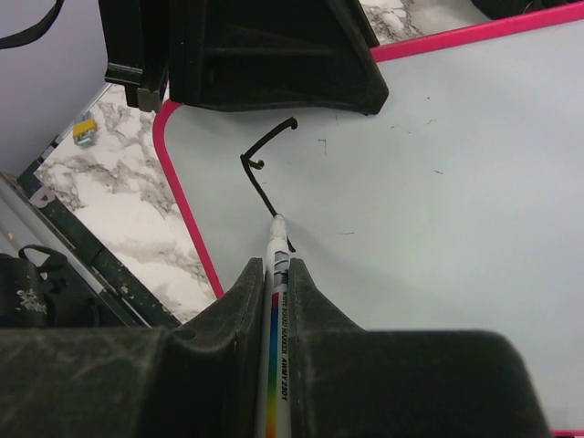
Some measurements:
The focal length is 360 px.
Q: Distance of the spot at (x=147, y=37) from camera < 0.14 metres? Yes or no?
A: yes
Q: Need depth of the spot at (x=551, y=83) from the camera.
A: 0.14 metres
Q: Out of the spot at (x=317, y=213) and the spot at (x=93, y=149), which is closer in?
A: the spot at (x=317, y=213)
Q: Distance from camera: which is greater, the spot at (x=489, y=188) or the spot at (x=30, y=99)?
A: the spot at (x=30, y=99)
Q: What distance is the spot at (x=514, y=72) from the camera at?
A: 0.14 metres
